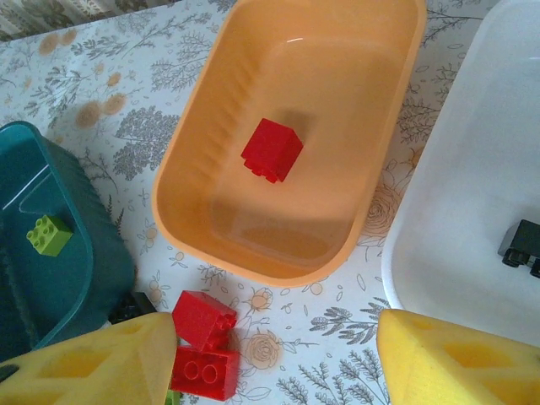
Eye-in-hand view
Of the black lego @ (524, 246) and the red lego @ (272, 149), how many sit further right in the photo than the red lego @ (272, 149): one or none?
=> One
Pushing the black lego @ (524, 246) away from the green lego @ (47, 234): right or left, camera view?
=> Right
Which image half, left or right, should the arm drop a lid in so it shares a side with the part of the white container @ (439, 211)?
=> Right
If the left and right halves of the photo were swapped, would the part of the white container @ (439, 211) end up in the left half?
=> Yes
